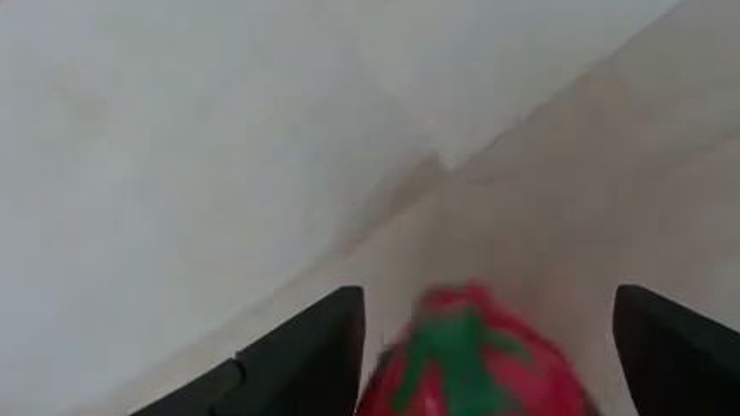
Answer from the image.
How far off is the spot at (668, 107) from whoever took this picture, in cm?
10.0 centimeters
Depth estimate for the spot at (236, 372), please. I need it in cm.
7.2 centimeters
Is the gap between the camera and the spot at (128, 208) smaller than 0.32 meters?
Yes
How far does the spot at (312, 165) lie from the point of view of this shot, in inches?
4.9 inches
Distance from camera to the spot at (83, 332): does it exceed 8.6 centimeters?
Yes
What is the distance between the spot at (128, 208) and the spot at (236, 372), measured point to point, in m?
0.082 meters
